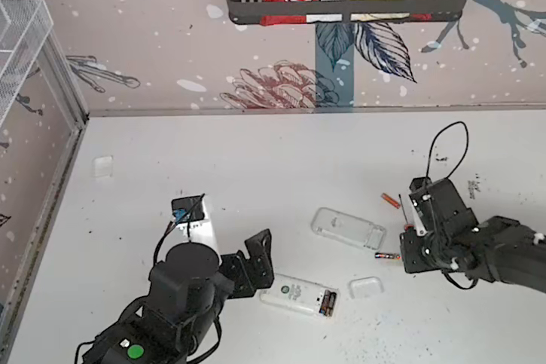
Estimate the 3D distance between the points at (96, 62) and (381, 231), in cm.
70.4
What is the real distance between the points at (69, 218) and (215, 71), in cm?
42.7
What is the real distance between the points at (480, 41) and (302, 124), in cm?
43.3
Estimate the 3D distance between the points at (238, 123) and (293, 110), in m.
0.133
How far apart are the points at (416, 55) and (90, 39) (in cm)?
68.9
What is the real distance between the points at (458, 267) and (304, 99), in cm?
66.3
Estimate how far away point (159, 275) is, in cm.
55.9
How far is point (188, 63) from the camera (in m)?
1.187
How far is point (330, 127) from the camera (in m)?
1.280
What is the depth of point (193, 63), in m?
1.191
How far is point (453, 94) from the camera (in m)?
1.254
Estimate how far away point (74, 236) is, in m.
1.038
